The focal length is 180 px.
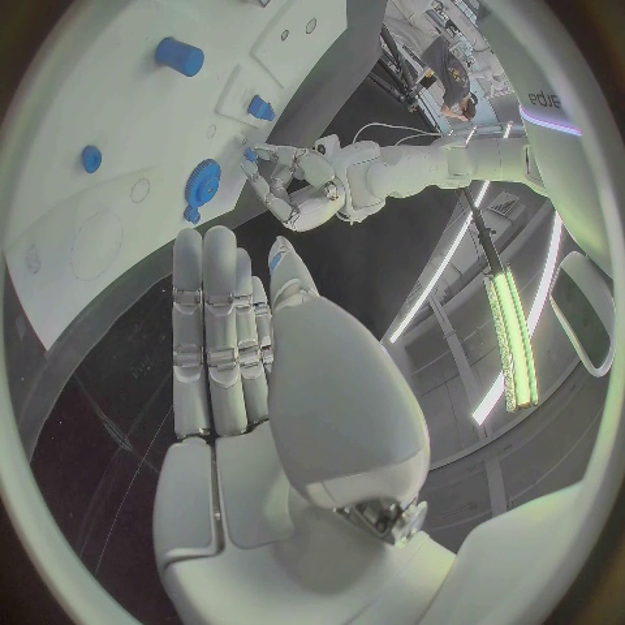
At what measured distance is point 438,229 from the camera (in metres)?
1.019

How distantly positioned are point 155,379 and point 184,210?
2.069 ft

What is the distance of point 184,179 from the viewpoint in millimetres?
171

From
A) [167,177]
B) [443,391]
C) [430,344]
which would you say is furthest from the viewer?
[430,344]

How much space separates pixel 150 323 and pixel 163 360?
145 mm

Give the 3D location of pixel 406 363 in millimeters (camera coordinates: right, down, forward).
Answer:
(1542, 646, 2394)

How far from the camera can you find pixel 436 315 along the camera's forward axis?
1980mm

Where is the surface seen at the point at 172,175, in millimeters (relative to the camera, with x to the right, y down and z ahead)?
(-159, -130, 148)

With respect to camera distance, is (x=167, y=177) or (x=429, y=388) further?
(x=429, y=388)

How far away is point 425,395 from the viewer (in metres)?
1.985

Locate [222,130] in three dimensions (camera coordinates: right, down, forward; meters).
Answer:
(-0.112, -0.192, 0.169)

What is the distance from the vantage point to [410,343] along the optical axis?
2.508 meters

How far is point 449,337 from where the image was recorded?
5.568 ft

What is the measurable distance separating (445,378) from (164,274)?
2.732 meters

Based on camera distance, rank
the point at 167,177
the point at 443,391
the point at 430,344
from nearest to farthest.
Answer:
1. the point at 167,177
2. the point at 443,391
3. the point at 430,344

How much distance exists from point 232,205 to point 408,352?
112.63 inches

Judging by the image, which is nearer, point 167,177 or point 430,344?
point 167,177

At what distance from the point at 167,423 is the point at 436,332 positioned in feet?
9.830

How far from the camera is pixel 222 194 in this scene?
0.942 feet

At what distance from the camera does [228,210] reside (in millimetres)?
358

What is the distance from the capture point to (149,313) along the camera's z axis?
1.956 ft

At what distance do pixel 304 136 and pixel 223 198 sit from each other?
12.88 inches
